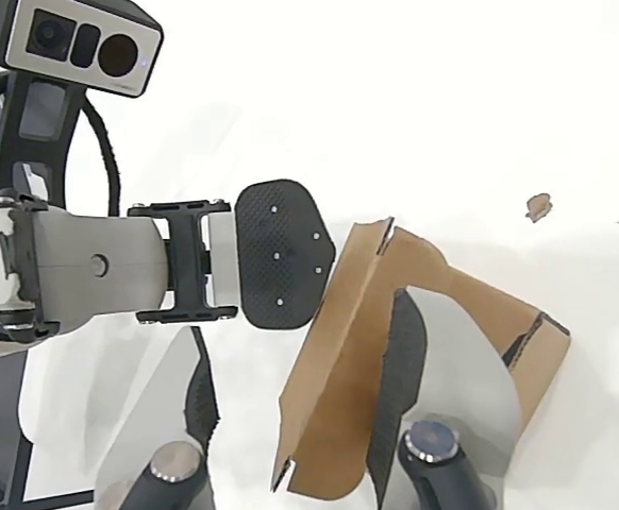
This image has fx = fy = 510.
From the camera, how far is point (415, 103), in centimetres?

30.3 cm

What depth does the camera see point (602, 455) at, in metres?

0.213 m

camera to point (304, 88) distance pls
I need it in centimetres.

34.9 cm

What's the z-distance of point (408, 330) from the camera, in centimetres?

10.5 cm

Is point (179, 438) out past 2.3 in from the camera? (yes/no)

Yes

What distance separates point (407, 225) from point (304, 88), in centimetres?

12.5 cm

